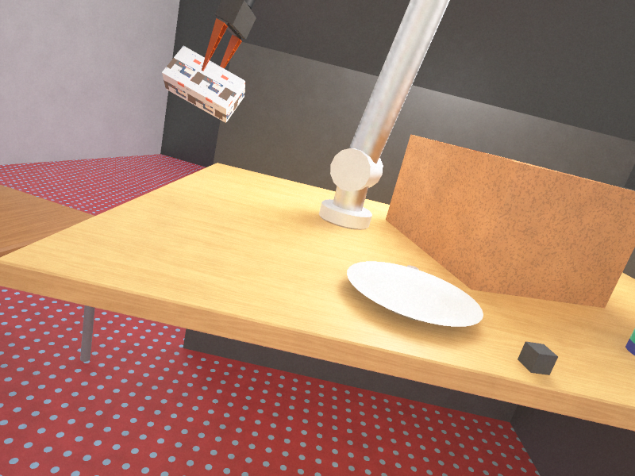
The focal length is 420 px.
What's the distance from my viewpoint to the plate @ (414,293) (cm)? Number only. 61.6
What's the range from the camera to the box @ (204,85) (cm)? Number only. 99.5
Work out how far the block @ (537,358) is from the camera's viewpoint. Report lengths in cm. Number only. 47.2
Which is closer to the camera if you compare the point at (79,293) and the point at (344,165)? point at (79,293)
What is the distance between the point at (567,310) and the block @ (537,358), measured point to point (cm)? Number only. 31.2
